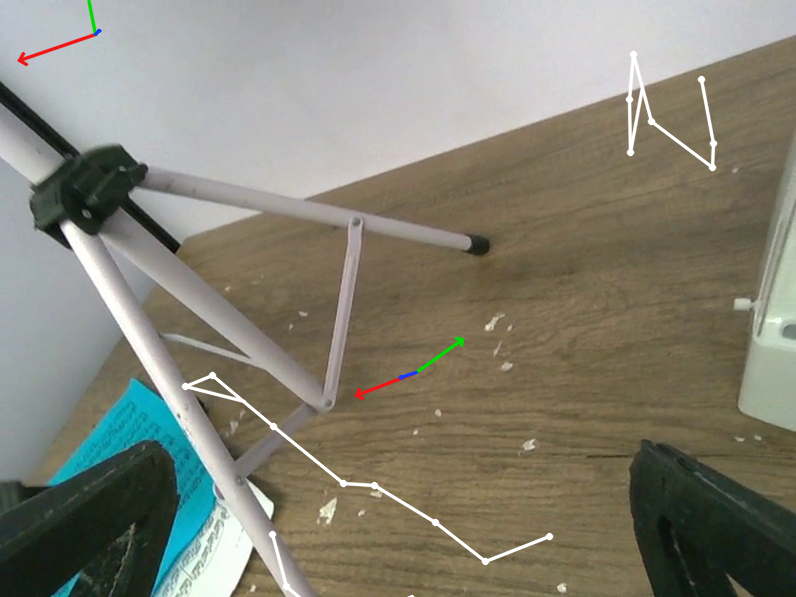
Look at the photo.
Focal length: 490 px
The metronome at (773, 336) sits 22.3 centimeters from the gripper's fingertips.
